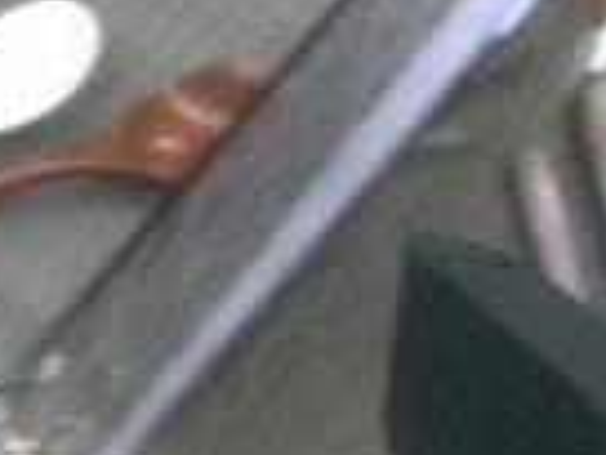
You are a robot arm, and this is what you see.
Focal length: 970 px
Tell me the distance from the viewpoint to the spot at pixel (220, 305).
263 millimetres

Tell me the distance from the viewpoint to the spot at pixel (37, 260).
264 millimetres

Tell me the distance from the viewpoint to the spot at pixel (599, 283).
281 millimetres

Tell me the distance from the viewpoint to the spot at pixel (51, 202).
276 millimetres

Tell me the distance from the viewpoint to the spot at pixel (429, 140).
219 millimetres

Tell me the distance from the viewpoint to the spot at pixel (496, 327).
88 millimetres

